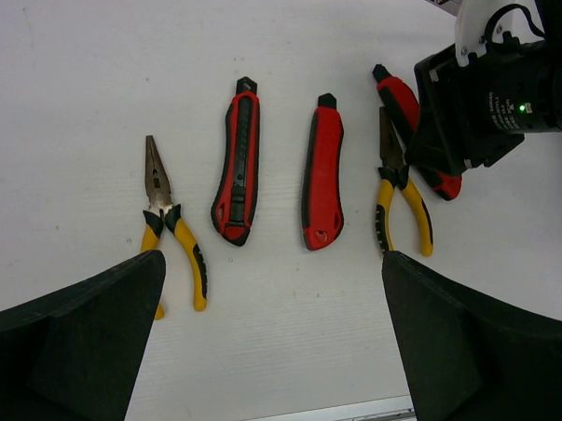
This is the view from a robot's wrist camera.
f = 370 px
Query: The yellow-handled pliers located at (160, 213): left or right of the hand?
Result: Easy: left.
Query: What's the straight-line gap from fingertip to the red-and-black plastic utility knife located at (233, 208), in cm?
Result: That's about 18.1 cm.
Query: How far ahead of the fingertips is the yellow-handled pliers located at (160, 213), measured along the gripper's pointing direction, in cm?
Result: Roughly 12.4 cm.
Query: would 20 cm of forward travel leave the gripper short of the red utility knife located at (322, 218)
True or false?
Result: False.
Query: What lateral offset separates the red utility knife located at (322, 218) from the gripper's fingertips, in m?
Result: Around 0.040 m to the right.
